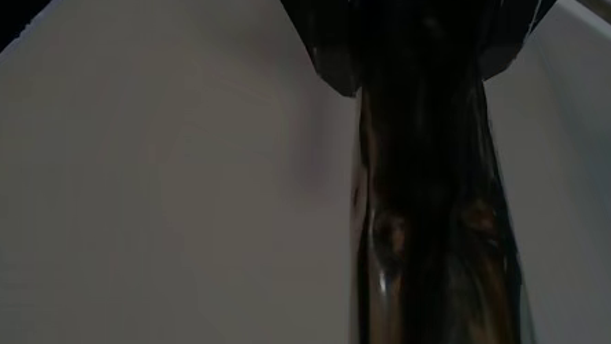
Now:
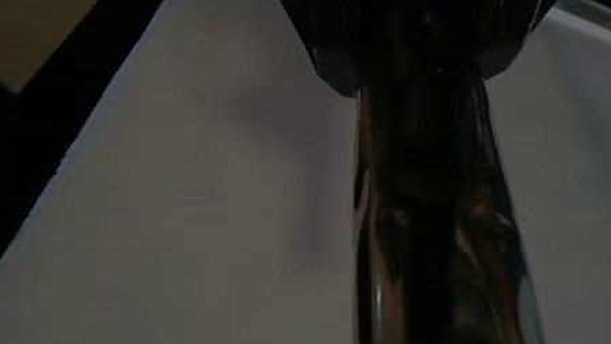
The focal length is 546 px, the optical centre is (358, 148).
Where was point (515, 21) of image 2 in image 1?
on the gripper
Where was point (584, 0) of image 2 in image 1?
out of view
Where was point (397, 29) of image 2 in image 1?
on the gripper
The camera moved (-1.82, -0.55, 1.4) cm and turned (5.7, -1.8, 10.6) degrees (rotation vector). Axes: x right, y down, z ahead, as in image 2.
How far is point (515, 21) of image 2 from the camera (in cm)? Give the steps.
In image 1: it moves with the camera, so can't triangulate
Depth by eye ≈ 8.2 cm
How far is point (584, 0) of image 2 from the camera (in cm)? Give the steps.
In image 1: out of view, so can't triangulate
Depth by eye ≈ 69.8 cm
